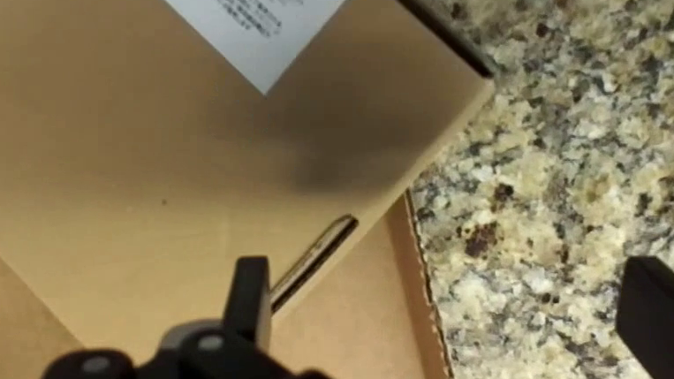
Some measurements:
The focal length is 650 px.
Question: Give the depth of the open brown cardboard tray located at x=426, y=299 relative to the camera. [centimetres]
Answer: Roughly 26.4 centimetres.

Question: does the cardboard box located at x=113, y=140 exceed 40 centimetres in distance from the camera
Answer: nope

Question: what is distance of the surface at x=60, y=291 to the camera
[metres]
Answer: 0.229 metres or so.

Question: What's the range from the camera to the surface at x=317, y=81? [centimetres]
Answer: Depth: 20.6 centimetres.

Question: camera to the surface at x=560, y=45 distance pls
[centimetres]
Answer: It's about 26.7 centimetres away.

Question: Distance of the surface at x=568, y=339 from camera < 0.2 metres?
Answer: nope

